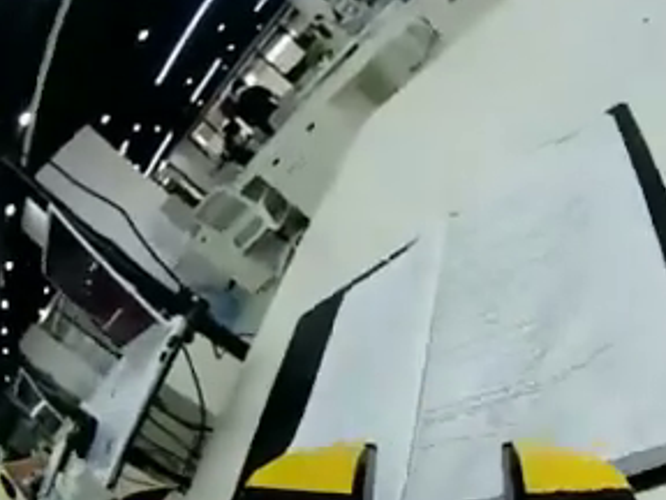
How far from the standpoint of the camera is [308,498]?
0.277 ft

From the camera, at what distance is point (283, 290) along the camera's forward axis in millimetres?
853

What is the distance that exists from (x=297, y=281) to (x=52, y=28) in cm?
331.1

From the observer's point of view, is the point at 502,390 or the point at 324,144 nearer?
the point at 502,390

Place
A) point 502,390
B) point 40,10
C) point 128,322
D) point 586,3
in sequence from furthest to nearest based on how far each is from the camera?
1. point 40,10
2. point 128,322
3. point 586,3
4. point 502,390

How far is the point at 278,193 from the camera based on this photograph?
10.957ft

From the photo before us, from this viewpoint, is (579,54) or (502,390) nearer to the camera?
(502,390)

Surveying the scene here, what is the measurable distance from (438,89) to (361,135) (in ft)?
1.000

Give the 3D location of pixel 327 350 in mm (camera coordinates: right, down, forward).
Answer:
(-8, 112, 541)

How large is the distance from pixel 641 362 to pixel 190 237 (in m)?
3.908

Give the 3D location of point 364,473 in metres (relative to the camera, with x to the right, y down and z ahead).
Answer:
(0.005, 0.046, 0.093)

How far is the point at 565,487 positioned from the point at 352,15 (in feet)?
20.290

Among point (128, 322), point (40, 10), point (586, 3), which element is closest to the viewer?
point (586, 3)

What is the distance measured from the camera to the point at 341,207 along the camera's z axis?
0.894 m

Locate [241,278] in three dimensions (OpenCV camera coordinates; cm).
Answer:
(-70.7, 22.2, 372.1)

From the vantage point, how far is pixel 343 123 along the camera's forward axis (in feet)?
9.108

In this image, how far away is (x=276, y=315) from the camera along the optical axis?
79.1 centimetres

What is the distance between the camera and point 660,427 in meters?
0.169

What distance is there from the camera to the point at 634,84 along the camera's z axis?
363 mm

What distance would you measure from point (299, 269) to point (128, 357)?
0.383 m

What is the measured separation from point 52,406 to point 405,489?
56.05 inches

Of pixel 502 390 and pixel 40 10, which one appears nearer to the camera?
pixel 502 390

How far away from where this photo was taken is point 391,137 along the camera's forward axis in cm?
92.8
